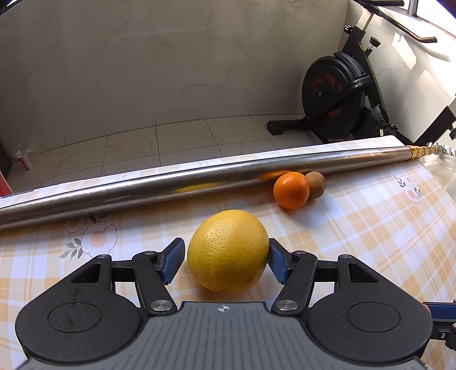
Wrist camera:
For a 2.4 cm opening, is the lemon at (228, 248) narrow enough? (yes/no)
No
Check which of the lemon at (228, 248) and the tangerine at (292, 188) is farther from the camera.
The tangerine
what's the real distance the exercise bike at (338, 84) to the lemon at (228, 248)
About 110.0 cm
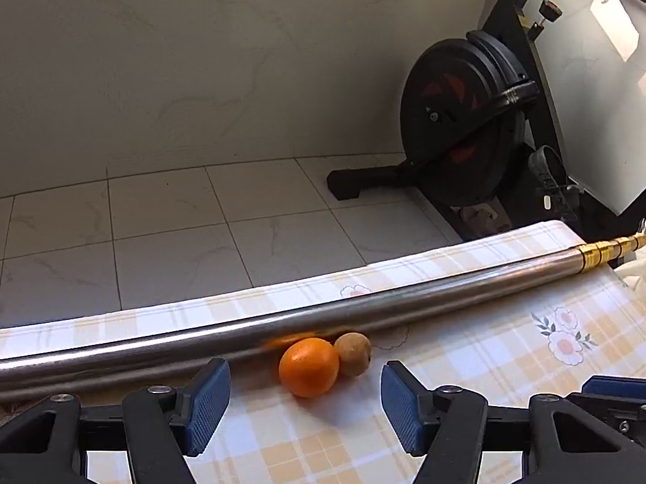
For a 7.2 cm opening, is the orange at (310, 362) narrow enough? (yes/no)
Yes
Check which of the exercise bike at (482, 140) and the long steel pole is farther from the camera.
The exercise bike
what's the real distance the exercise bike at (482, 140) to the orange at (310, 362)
About 95.6 cm
